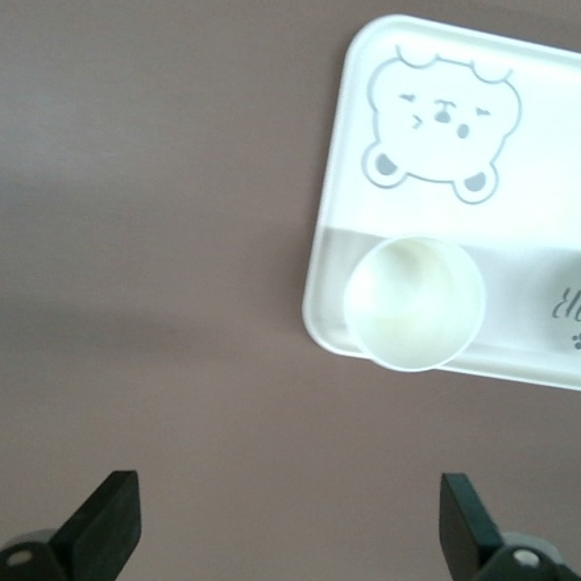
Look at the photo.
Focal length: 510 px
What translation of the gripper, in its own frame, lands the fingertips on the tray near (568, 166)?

179 millimeters right / 142 millimeters up / 196 millimeters forward

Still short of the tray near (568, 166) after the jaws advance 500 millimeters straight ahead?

nope

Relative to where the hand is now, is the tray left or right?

right

